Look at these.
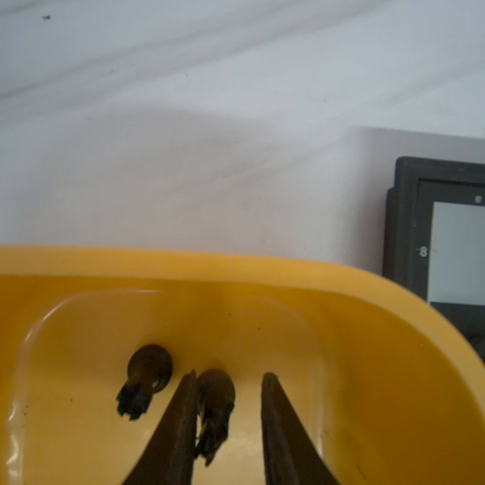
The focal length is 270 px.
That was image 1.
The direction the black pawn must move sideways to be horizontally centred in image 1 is right.
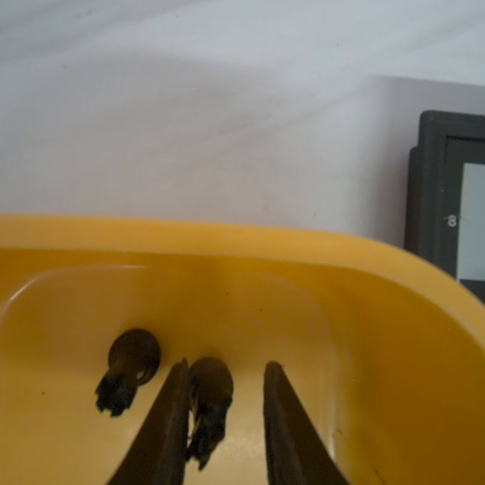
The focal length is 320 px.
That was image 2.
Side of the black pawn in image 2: left.
